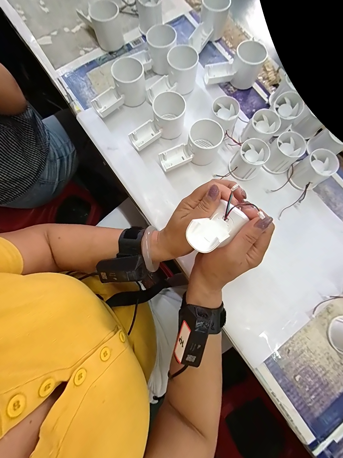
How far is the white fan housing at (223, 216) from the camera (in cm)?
19.9
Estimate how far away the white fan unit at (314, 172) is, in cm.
32.3
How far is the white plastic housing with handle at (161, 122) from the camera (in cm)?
33.8
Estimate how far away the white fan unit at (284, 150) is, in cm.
33.0
